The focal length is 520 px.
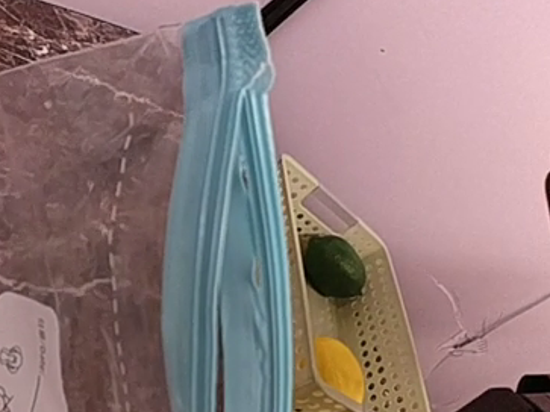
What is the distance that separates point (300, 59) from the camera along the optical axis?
84.9cm

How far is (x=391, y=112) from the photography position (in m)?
0.770

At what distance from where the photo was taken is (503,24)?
0.686 metres

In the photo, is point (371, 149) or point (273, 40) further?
point (273, 40)

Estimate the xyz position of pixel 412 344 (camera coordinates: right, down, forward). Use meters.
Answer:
(0.157, 0.151, 0.557)

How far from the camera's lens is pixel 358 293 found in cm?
61.8

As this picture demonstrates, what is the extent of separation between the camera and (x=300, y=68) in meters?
0.848

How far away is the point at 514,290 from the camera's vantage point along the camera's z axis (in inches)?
26.36

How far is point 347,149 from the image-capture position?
80.3cm

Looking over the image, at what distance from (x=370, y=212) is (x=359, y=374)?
14.05 inches

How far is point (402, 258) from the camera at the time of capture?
752 mm

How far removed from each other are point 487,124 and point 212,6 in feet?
1.460

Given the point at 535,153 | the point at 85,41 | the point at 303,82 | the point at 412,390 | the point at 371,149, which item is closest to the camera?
the point at 412,390

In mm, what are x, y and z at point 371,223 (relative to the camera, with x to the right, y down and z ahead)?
(147, 25, 779)

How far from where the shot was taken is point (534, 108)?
664 millimetres

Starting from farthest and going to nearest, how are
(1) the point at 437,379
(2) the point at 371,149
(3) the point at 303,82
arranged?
(3) the point at 303,82
(2) the point at 371,149
(1) the point at 437,379

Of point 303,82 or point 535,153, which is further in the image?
point 303,82

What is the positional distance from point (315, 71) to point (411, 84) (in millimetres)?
162

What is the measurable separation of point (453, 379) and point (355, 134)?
1.295ft

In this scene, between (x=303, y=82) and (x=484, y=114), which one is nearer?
(x=484, y=114)

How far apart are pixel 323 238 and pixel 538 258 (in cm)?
30.9

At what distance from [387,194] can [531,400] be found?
2.094 ft

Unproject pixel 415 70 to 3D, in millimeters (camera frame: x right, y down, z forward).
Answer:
(214, -205, 752)
